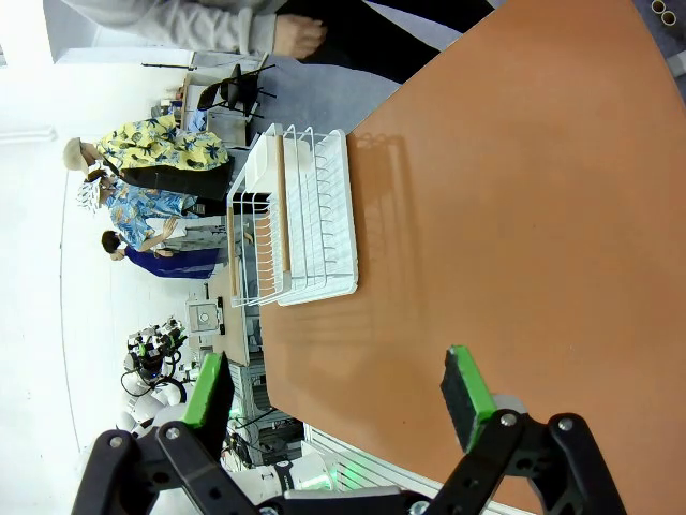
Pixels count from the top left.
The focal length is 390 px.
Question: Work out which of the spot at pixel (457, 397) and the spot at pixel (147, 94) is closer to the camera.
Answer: the spot at pixel (457, 397)

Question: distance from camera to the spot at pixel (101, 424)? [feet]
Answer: 9 feet

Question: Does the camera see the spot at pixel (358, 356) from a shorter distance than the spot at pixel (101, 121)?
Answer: yes

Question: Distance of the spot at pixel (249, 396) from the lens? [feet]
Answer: 6 feet

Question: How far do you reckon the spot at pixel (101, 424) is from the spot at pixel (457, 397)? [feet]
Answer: 12 feet

